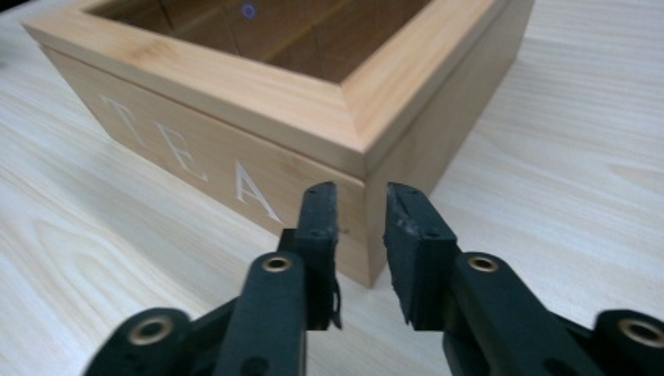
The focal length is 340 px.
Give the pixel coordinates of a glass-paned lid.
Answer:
(259, 94)

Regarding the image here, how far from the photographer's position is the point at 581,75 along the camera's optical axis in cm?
24.5

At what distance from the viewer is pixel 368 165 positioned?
10.0 centimetres

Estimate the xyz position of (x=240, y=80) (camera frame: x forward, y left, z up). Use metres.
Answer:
(0.126, 0.034, 0.040)

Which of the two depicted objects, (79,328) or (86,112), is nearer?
(79,328)

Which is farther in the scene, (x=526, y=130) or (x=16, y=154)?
(x=16, y=154)

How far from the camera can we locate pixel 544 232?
0.17 m

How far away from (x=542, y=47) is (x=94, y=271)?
352mm

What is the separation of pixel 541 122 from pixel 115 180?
28.3cm

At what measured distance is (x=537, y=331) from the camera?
0.05m

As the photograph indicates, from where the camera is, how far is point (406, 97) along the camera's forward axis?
0.355 ft

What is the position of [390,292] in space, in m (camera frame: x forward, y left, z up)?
(0.157, -0.027, -0.048)

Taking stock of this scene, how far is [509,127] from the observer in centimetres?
21.8

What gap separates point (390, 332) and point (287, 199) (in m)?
0.07

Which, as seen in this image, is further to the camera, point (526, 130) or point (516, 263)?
point (526, 130)

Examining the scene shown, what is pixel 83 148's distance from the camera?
10.11 inches

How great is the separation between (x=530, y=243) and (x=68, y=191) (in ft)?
0.92

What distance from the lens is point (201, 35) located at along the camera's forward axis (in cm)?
20.5
